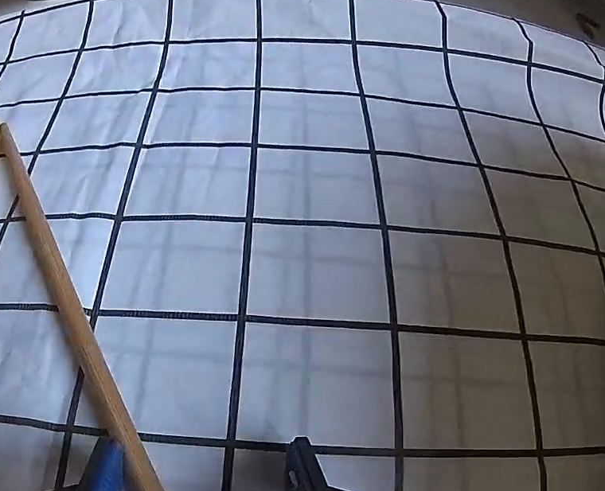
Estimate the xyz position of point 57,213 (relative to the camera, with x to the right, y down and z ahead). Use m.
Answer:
(-0.091, -0.015, 0.169)

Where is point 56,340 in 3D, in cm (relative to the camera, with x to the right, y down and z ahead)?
(-7.7, 2.8, 13.8)

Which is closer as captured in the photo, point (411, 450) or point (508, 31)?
point (411, 450)

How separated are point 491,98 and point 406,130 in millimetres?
63

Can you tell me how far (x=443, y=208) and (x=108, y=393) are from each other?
0.136 m

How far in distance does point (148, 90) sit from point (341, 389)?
0.162m

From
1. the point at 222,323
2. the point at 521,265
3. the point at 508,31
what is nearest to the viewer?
the point at 222,323

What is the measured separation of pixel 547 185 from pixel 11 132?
0.244 meters

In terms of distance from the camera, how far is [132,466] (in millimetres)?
115

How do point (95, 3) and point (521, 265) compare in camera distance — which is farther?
point (95, 3)

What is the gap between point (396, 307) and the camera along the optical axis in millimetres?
155

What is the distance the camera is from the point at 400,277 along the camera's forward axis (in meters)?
0.162

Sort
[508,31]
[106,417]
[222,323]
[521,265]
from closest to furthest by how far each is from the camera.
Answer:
[106,417] < [222,323] < [521,265] < [508,31]

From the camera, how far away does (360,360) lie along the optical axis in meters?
0.143

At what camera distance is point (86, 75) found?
224 millimetres

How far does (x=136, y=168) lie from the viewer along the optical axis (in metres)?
0.186

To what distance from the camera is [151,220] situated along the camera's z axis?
0.556ft

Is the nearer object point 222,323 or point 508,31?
point 222,323

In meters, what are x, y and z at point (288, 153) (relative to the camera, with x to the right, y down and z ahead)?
(-0.005, -0.036, 0.194)

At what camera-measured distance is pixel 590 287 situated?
0.554 feet

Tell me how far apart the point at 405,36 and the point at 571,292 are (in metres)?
0.148

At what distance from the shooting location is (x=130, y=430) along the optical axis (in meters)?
0.122

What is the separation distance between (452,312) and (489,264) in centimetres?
2.7
